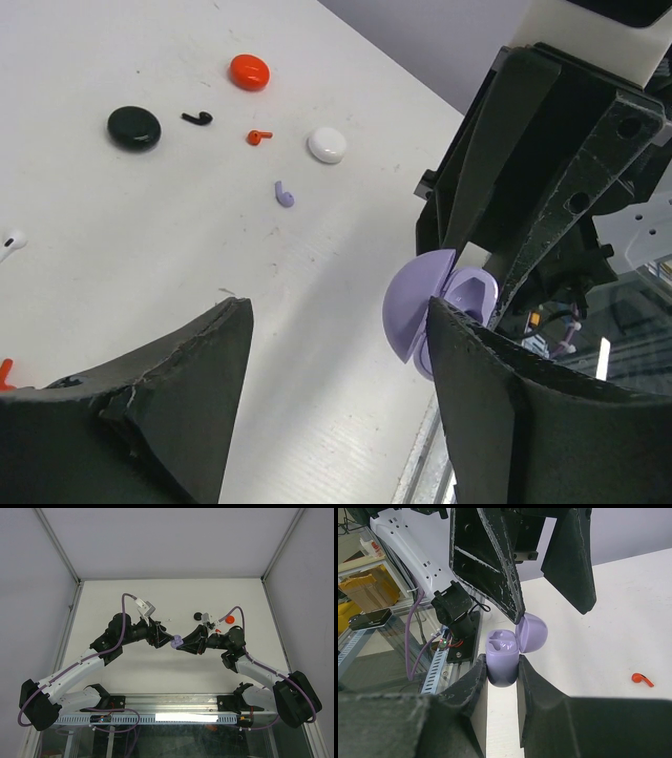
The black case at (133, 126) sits 0.407 meters from the camera.
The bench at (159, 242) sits 0.385 meters from the camera.
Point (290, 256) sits 0.433 meters from the camera.
